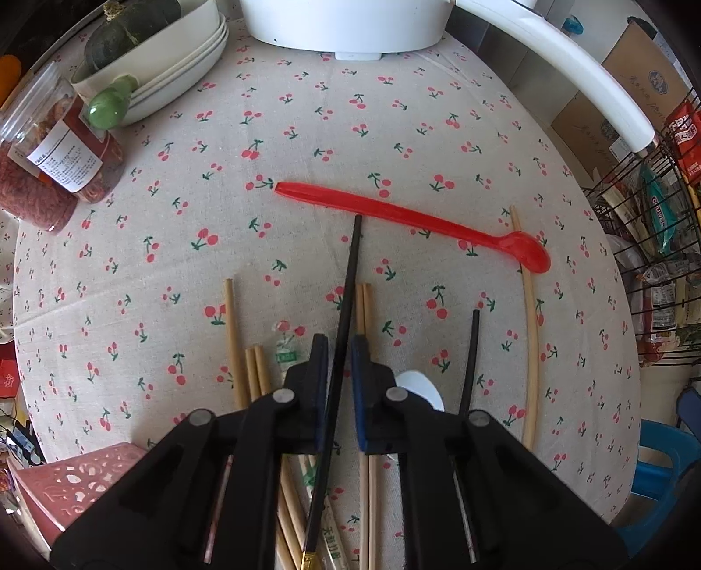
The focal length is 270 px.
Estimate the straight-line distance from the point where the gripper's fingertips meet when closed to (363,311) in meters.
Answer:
0.022

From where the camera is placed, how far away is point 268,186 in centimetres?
15.2

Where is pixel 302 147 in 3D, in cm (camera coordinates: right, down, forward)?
(-2.4, -8.2, 15.9)

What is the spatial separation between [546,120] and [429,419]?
3.412ft

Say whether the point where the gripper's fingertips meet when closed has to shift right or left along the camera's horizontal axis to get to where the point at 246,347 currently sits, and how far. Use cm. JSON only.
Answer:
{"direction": "left", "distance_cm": 4.7}

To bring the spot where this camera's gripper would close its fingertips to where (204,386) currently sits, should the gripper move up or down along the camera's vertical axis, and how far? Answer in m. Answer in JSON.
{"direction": "down", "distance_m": 0.025}

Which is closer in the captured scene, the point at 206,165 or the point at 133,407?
the point at 133,407

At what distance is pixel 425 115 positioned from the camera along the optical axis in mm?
171

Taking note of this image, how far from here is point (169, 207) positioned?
0.481 feet

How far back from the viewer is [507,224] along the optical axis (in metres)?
0.152

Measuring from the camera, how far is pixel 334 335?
0.134 metres

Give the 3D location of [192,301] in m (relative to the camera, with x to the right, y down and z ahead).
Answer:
(-0.082, 0.015, 0.134)

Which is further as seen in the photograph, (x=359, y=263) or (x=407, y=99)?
(x=407, y=99)

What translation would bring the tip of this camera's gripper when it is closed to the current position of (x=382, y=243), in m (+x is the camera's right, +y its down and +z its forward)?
(0.024, -0.053, 0.015)

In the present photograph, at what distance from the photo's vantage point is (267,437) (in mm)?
61

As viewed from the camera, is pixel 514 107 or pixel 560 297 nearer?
pixel 560 297

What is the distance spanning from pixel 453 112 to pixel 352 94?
0.082 m

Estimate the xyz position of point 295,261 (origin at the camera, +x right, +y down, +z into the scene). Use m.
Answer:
(-0.023, -0.008, 0.142)

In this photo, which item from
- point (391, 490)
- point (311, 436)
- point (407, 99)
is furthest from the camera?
point (407, 99)

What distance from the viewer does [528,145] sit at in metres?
0.171

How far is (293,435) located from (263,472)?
19mm

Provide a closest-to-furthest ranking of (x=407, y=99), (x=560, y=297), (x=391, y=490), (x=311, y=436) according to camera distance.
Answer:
(x=311, y=436) → (x=391, y=490) → (x=560, y=297) → (x=407, y=99)

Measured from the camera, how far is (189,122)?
0.163m

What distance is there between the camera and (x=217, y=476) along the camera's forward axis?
0.056m

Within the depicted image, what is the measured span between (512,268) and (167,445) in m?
0.190

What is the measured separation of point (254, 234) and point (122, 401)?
0.141 m

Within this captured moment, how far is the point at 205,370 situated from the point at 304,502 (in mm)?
92
